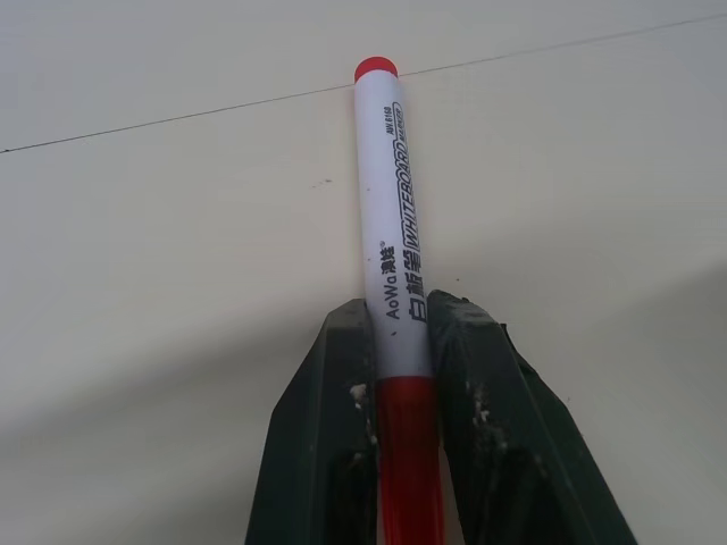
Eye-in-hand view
farther of the red marker at (392, 239) and point (361, 109):
point (361, 109)
measured depth of point (609, 45):
16.8cm
point (443, 303) distance from viewpoint:
9.0cm
nearer the camera, point (419, 346) or point (384, 84):
point (419, 346)
point (372, 175) z-depth:
11.1cm
point (378, 337) observed depth:
9.2cm
